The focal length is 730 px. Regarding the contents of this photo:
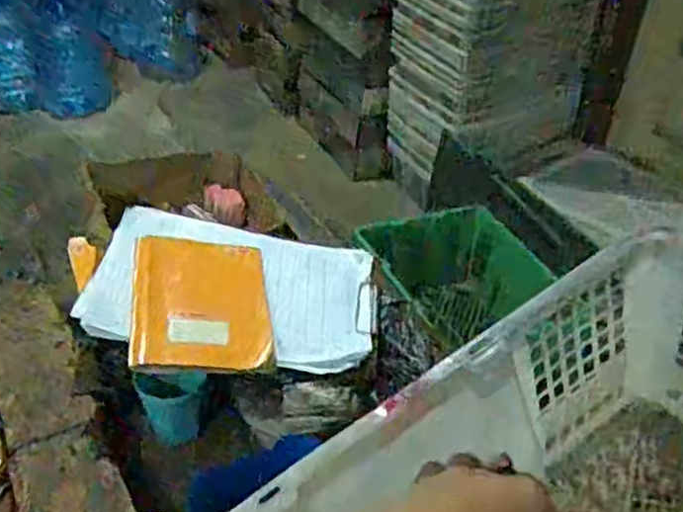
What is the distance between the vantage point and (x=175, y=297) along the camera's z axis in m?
0.820

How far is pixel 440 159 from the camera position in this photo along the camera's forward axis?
2185 mm

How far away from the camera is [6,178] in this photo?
3.380ft

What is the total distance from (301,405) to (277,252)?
9.75 inches

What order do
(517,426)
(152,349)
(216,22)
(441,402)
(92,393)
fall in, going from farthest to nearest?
(216,22), (92,393), (152,349), (517,426), (441,402)

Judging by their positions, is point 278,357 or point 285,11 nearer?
point 278,357

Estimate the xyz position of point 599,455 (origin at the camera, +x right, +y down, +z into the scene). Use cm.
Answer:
(19.4, 15.0, 57.1)

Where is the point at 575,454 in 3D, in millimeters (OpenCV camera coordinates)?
(177, 150, 573)

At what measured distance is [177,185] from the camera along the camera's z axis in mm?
1116

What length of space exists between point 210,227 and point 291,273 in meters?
0.132

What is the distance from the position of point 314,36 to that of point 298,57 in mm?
108

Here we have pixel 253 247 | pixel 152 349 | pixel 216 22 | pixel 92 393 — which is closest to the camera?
pixel 152 349

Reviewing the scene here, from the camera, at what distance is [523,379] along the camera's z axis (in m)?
0.493

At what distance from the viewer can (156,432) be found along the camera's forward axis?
0.791 m

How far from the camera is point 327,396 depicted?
31.41 inches

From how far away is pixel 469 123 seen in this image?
6.741 feet

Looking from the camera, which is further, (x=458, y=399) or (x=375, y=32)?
(x=375, y=32)

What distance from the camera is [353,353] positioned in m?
0.832

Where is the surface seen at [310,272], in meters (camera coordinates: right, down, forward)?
(-0.040, 0.021, 0.945)

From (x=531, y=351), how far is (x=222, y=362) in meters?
0.398

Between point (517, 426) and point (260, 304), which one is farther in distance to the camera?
point (260, 304)

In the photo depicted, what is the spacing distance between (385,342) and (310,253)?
17.7 centimetres

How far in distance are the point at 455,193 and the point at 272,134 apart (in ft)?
1.935
